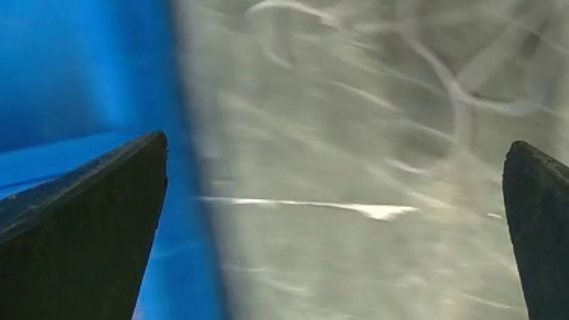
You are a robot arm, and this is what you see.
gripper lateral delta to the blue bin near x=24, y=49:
left: 7.0 in
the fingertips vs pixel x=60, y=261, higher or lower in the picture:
higher
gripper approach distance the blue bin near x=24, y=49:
5.3 in
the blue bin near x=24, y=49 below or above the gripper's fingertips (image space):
above
